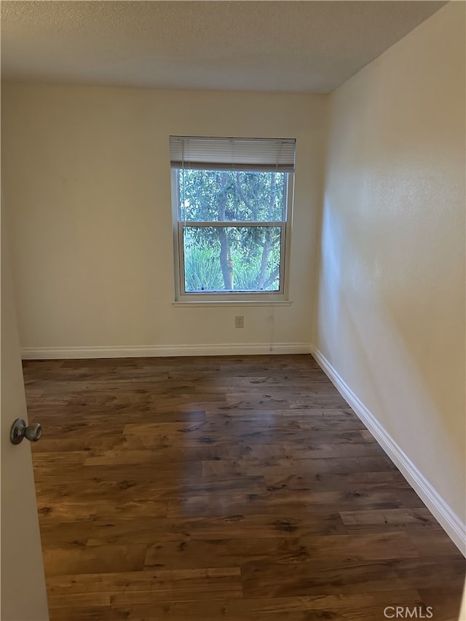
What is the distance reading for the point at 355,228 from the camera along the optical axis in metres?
2.80

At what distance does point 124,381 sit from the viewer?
330 cm

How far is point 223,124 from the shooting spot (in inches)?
133

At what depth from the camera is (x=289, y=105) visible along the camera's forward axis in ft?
11.1

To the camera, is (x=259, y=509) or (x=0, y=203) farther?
(x=259, y=509)

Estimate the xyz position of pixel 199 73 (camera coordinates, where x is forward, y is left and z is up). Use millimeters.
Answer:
(2799, 242, 1699)

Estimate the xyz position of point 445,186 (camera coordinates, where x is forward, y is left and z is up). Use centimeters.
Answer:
(178, -97, 56)

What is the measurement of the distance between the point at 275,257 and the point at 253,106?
1326 millimetres

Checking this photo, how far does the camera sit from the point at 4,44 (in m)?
2.33

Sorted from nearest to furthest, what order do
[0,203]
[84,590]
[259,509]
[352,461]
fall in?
[0,203], [84,590], [259,509], [352,461]

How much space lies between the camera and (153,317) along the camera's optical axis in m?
3.75

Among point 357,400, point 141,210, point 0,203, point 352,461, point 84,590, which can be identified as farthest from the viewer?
point 141,210

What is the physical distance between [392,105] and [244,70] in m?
1.08

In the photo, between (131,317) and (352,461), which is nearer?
(352,461)

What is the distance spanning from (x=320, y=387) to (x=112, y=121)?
2.83m

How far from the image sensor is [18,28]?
2111 mm

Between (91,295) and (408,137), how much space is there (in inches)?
112

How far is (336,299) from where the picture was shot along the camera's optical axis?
10.7 feet

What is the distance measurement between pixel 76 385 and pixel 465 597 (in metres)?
2.83

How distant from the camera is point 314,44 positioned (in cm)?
225

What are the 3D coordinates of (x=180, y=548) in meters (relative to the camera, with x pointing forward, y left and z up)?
(1.69, 0.22, -1.03)

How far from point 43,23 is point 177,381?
2496 millimetres

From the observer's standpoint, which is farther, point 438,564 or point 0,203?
point 438,564
